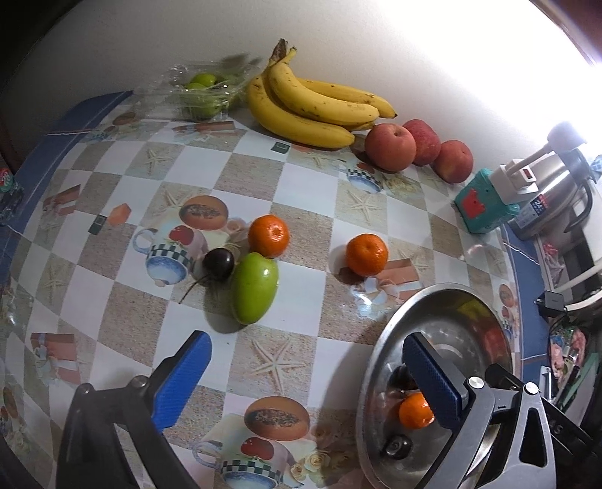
### At which pixel can you see the green mango, and how far away, in mm?
(254, 288), 164 mm

### I want the one farther from the camera, the spot at pixel (245, 377) or the spot at pixel (197, 351).
The spot at pixel (245, 377), by depth.

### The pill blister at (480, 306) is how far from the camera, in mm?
I can't find the pill blister in this picture.

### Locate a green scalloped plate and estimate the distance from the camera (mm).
This image doesn't seem to have a green scalloped plate in it.

### Locate a dark plum with one point.
(218, 264)

### Where in the image do you see a bowl, and how far from the camera (in mm)?
(380, 350), 165 mm

